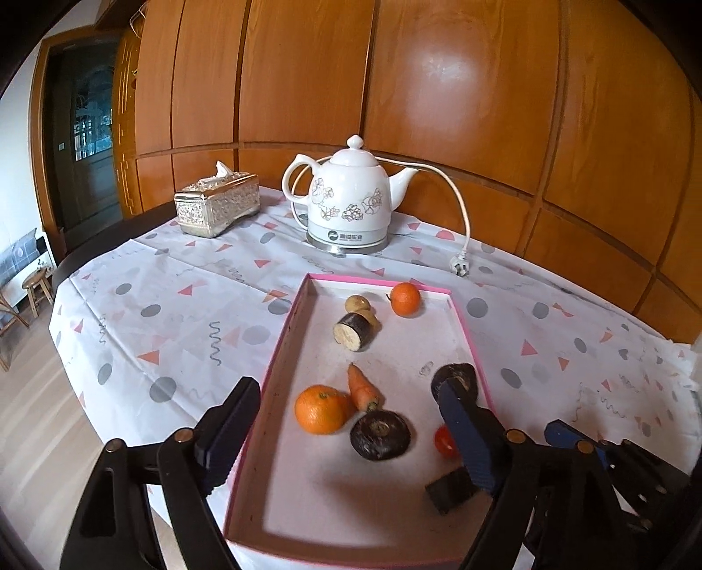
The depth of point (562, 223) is 39.7 centimetres.
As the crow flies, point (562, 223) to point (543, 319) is 22.5 centimetres.
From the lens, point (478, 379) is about 22.0 centimetres away.
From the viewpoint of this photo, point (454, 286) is 36.5 centimetres away.
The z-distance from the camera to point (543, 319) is 35.2 centimetres.
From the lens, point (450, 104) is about 37.5 centimetres away.
